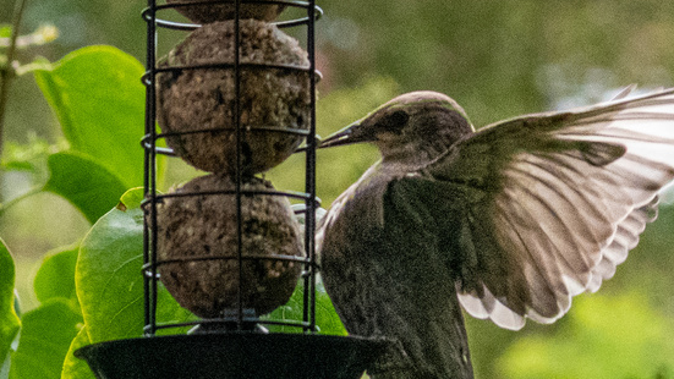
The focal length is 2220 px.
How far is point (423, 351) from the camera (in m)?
1.047
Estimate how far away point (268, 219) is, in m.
0.924
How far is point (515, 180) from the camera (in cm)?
102.9
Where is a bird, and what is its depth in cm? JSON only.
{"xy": [499, 242], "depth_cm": 105.3}
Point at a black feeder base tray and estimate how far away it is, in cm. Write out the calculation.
Pixel: (230, 371)
Opposite edges: (96, 373), (367, 368)
Apparent size = √((367 - 96)² + (373 - 368)²) = 271 px
Physical size ≈ 10.4 cm
Depth = focal length × physical size / apparent size = 2220 × 10.4 / 271 = 85.2 cm
